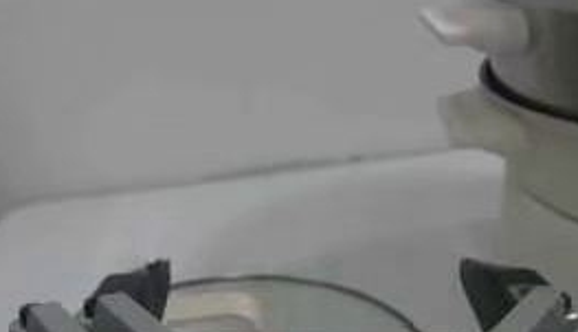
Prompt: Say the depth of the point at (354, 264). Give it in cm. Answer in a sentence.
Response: From the lens, the point at (354, 264) is about 55.3 centimeters away.

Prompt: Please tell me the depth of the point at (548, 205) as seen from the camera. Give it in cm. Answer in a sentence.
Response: From where the picture was taken, the point at (548, 205) is about 39.4 centimeters away.

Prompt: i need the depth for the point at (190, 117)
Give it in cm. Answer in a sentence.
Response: Relative to the camera, the point at (190, 117) sits at a depth of 72.9 centimeters.

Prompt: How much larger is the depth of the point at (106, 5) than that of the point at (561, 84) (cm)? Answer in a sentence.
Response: The camera's distance to the point at (106, 5) is greater than its distance to the point at (561, 84) by 33.2 centimeters.

